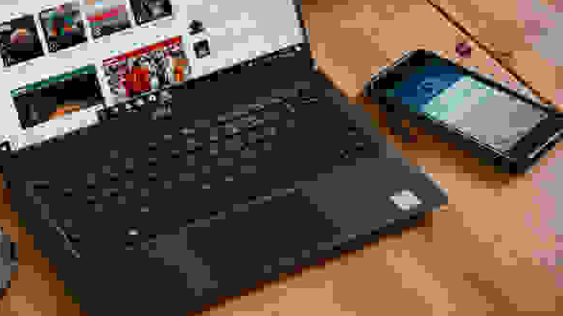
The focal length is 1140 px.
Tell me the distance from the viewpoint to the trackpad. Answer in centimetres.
about 83.9 centimeters
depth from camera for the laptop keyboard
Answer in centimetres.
about 88.1 centimeters
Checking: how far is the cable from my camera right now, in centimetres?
about 100.5 centimeters
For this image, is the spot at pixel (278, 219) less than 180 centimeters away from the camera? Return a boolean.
true
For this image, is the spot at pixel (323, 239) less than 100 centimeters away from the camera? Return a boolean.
true
